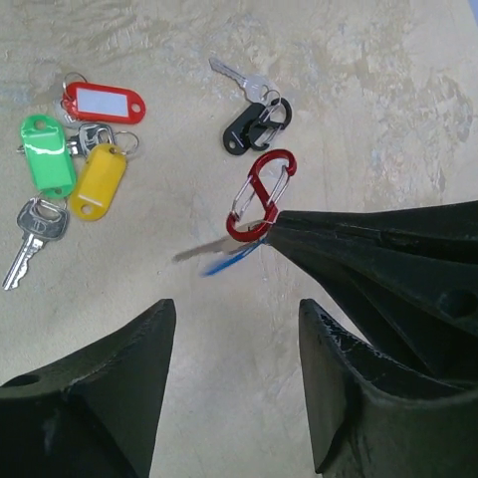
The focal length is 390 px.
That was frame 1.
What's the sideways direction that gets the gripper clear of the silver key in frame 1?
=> right
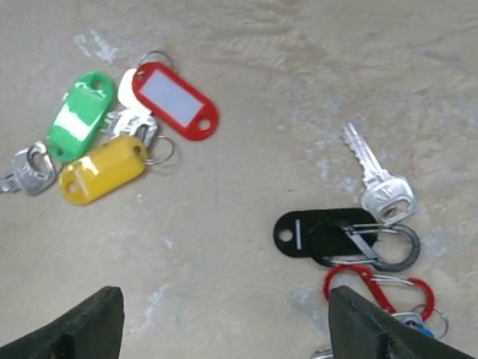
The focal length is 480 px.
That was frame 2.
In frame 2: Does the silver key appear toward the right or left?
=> left
